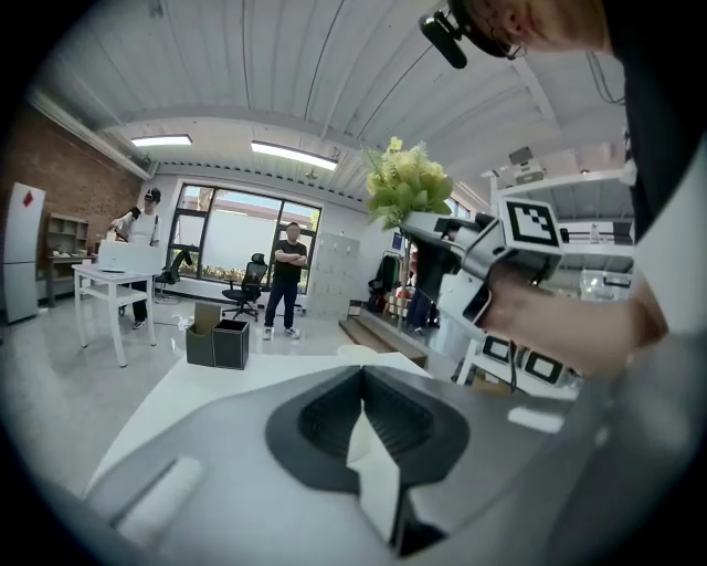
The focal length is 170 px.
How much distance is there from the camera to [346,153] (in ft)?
7.056

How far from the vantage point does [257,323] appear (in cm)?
249.4

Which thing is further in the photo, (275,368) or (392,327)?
(392,327)

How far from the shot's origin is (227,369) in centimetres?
35.2

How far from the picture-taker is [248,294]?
256.1 cm

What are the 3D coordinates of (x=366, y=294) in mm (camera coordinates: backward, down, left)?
(-4138, 281, -202)

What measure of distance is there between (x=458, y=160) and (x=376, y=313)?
3.047 m

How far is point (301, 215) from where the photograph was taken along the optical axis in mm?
3712

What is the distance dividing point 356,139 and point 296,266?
1.877m

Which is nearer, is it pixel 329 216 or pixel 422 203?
pixel 422 203

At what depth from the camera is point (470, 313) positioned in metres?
0.144

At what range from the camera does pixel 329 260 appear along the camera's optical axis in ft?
11.006

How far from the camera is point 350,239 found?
11.322 ft

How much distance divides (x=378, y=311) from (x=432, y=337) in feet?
5.024

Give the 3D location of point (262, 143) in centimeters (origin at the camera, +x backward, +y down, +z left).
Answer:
(-154.0, -175.3, 119.4)

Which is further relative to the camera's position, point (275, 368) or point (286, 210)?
point (286, 210)

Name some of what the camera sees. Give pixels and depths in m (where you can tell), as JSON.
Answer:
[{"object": "red brick wall", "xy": [60, 182]}, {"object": "white ribbed ceiling", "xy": [277, 66]}, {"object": "black swivel office chair", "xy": [251, 285], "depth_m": 2.560}]

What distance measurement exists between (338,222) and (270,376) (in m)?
3.829
